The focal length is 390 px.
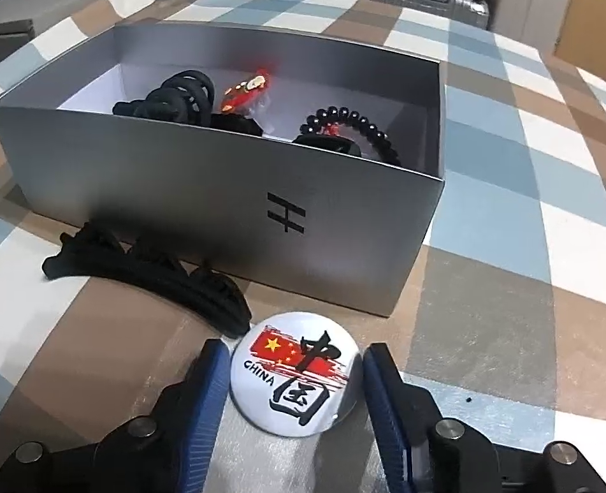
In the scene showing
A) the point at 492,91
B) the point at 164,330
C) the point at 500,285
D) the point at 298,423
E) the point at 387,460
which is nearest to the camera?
the point at 387,460

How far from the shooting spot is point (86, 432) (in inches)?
4.11

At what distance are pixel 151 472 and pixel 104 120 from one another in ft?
0.338

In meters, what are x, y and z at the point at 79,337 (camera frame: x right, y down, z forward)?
(-0.083, 0.034, 0.127)

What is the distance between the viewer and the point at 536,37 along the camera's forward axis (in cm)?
120.8

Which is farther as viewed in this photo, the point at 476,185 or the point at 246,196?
the point at 476,185

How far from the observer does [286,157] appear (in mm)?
103

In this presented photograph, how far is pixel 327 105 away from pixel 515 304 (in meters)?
0.129

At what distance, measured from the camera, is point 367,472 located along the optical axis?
10.4cm

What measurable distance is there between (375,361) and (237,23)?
38.5 centimetres

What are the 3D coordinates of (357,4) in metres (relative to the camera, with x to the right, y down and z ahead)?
(0.074, -0.321, 0.449)

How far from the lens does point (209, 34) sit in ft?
0.577

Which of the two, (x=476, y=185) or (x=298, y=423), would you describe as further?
(x=476, y=185)

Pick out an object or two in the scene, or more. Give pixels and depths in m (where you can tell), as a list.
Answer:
- dark bead bracelet (355, 122)
- round white badge (295, 382): 0.116 m
- grey box (223, 205): 0.123 m

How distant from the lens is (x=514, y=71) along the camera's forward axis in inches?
13.39

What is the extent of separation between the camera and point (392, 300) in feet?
0.438

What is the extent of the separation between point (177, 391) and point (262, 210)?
0.193 ft

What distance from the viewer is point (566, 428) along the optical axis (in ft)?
0.364
